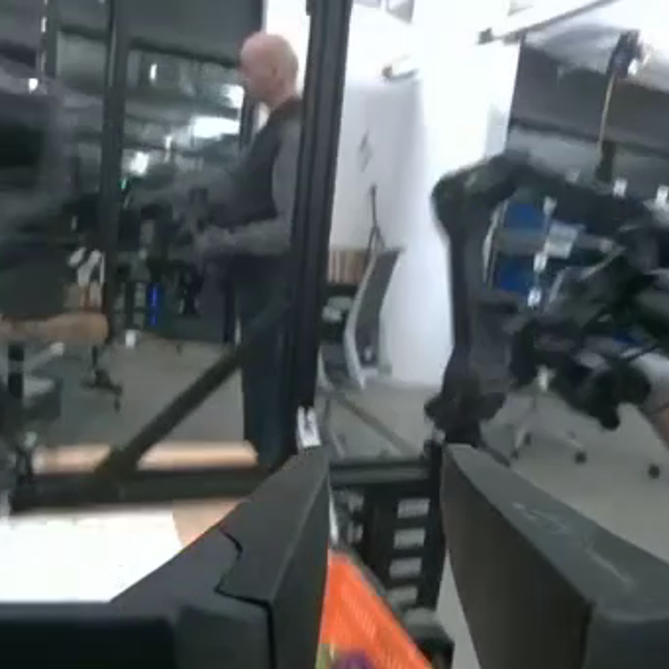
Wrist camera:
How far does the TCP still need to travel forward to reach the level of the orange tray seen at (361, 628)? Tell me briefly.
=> Still 27.5 cm.
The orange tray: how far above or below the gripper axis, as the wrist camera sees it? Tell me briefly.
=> Move 29.1 cm down.
